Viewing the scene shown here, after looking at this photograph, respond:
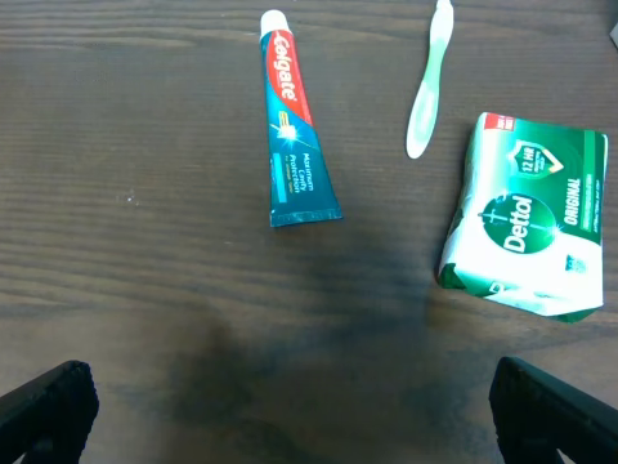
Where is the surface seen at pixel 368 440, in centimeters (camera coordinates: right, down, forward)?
(2.3, 8.0, 16.1)

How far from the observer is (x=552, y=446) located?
0.079m

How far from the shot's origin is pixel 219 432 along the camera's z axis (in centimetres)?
16.3

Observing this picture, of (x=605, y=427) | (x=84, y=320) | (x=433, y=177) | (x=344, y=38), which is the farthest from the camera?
(x=344, y=38)

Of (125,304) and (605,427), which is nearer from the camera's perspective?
(605,427)

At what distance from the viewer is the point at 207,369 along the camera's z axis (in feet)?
0.573

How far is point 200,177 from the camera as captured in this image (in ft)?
0.726

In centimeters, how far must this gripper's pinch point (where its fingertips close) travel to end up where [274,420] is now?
8.1

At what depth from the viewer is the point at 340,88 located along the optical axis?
248 mm

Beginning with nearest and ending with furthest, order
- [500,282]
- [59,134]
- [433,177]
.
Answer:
[500,282], [433,177], [59,134]

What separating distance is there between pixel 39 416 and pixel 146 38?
0.271m

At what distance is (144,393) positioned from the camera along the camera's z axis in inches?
6.70

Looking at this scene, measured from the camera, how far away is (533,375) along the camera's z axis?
0.275ft

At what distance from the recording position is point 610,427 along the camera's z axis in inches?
2.57

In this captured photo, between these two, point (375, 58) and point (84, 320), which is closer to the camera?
point (84, 320)

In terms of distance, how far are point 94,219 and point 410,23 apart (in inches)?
8.91

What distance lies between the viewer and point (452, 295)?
0.613 feet

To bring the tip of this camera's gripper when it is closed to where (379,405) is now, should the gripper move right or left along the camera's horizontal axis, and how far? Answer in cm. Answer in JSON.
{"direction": "right", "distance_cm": 3.5}

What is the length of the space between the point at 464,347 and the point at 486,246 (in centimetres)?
4.3

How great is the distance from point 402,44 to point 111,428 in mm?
260

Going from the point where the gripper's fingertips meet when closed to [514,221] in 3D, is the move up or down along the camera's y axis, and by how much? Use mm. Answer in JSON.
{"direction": "up", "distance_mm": 38}

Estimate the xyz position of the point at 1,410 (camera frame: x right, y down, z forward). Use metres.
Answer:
(-0.051, 0.029, 0.065)

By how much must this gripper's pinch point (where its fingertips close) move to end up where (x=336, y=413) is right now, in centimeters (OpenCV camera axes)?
(1.8, 3.8, 7.1)

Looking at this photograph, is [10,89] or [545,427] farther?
[10,89]

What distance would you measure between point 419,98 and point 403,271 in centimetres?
10.2

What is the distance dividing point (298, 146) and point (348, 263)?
6.4cm

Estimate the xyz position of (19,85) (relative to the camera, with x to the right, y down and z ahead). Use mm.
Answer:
(-189, -96, 260)
